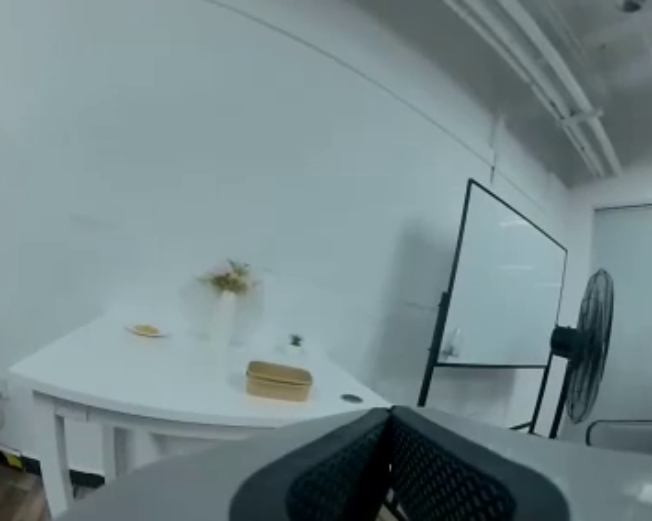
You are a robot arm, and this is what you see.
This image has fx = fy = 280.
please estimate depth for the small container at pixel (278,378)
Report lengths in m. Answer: about 0.69 m
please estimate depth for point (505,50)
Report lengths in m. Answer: about 1.29 m
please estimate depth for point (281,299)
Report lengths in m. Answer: about 1.19 m
